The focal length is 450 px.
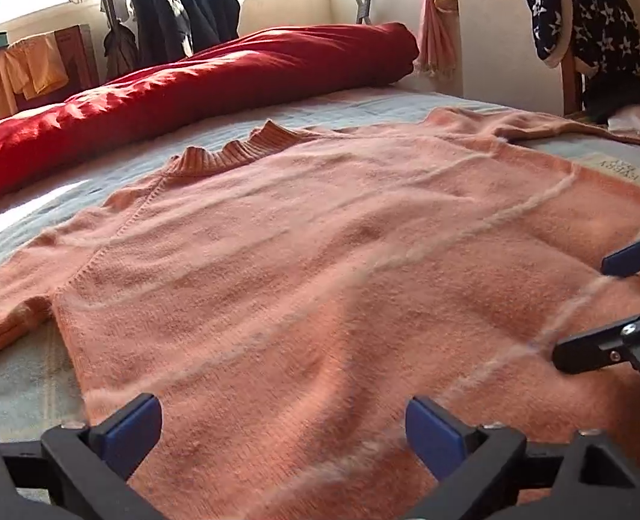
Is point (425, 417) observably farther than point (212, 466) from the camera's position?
No

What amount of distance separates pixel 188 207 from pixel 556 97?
1.654 meters

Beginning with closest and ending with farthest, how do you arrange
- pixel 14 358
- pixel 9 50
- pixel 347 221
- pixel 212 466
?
pixel 212 466 < pixel 14 358 < pixel 347 221 < pixel 9 50

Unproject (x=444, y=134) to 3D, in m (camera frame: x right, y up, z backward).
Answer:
(0.144, 0.145, -0.490)

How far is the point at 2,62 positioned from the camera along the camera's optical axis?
1.326m

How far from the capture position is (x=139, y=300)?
256 mm

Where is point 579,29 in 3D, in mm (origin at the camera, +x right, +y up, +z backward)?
(758, 676, -1012)

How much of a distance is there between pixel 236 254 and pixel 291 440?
0.155m

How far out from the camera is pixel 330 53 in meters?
0.892

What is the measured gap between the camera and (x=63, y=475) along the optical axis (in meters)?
0.068

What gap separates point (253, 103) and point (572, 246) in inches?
27.14

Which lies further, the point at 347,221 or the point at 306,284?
the point at 347,221

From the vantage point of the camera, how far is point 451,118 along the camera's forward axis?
0.555 m

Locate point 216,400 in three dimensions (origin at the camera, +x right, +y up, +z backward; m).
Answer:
(-0.044, -0.060, -0.180)

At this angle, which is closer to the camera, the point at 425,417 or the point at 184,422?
the point at 425,417

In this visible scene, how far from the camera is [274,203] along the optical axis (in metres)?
0.352

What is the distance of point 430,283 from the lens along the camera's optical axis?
24.1cm

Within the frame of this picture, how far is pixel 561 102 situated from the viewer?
1.488m

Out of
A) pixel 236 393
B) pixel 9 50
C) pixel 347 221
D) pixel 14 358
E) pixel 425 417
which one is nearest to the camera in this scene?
pixel 425 417

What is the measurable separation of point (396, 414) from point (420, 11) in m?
2.236

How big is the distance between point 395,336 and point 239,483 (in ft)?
0.322

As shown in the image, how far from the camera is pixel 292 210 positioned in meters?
0.335

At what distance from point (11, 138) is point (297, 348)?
2.265 ft
